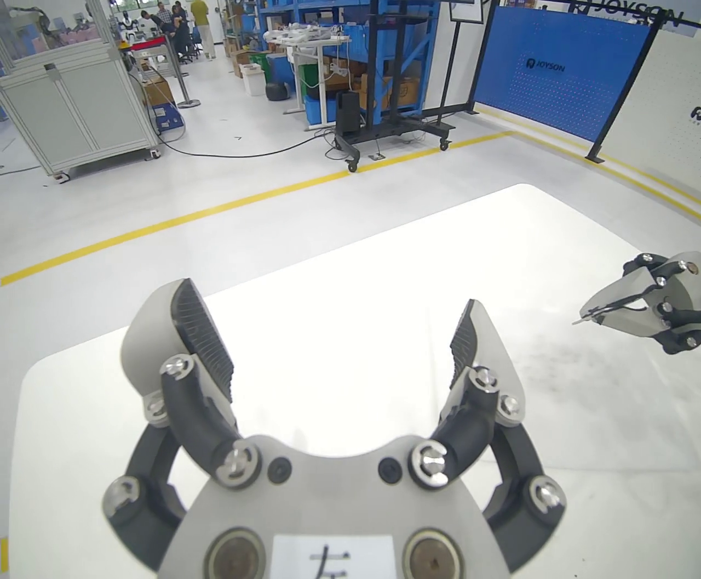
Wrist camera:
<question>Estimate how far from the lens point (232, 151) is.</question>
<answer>95.0 in</answer>
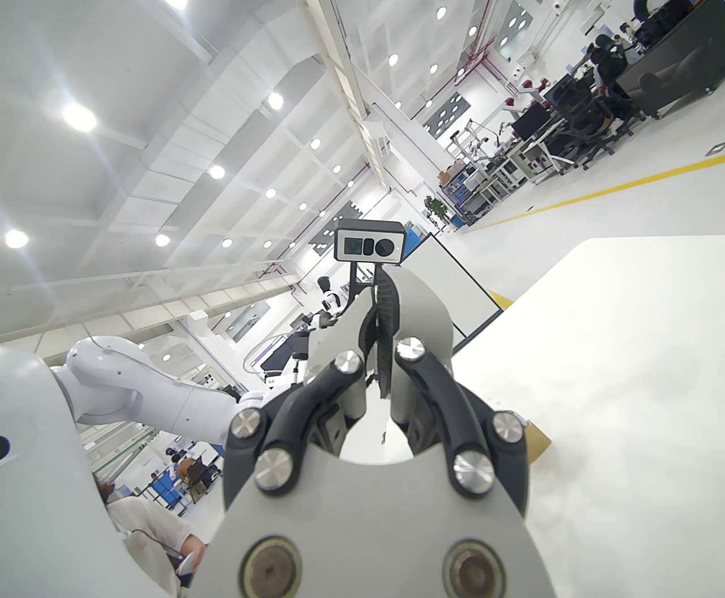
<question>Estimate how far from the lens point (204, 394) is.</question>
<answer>20.2 in</answer>
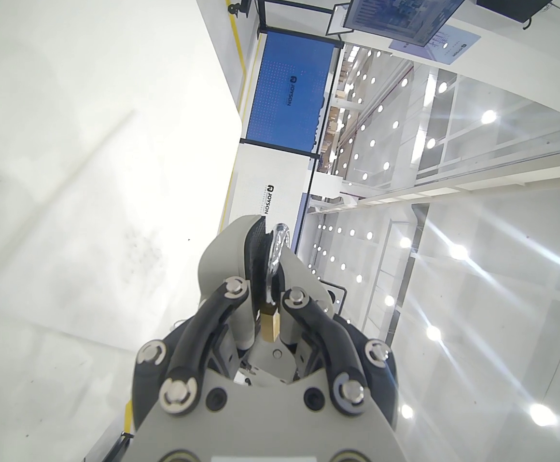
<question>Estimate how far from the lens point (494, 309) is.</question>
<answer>170.5 in</answer>
